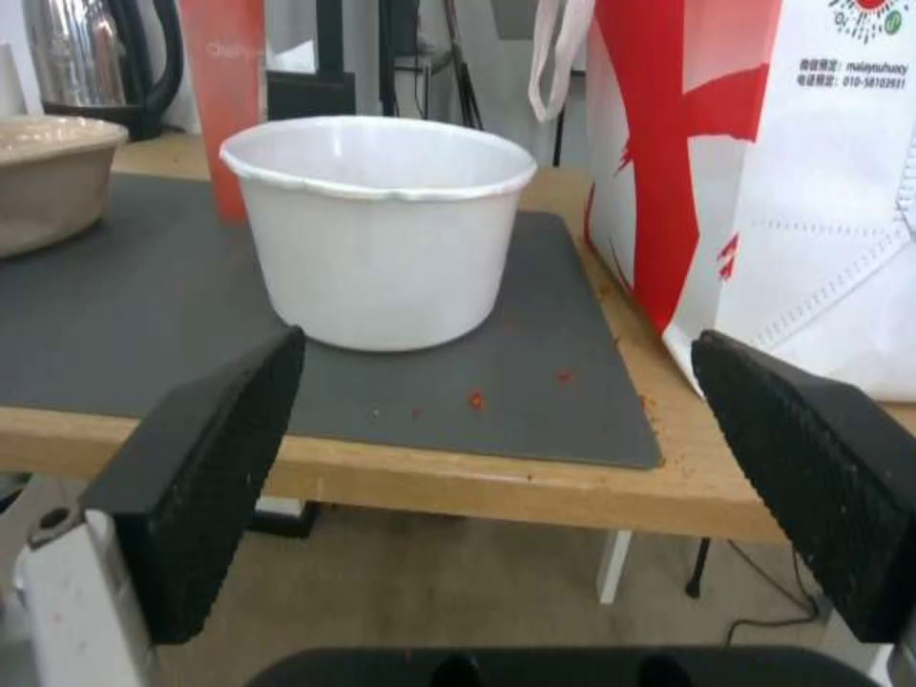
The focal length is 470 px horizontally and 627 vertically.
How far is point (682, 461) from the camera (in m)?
0.268
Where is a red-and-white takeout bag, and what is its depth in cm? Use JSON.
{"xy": [752, 141], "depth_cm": 27.0}
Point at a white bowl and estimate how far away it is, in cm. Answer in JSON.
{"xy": [380, 216], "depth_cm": 27.6}
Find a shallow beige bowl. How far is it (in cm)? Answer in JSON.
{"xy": [55, 158], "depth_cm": 38.4}
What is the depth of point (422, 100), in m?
1.935
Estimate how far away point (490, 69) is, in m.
3.131
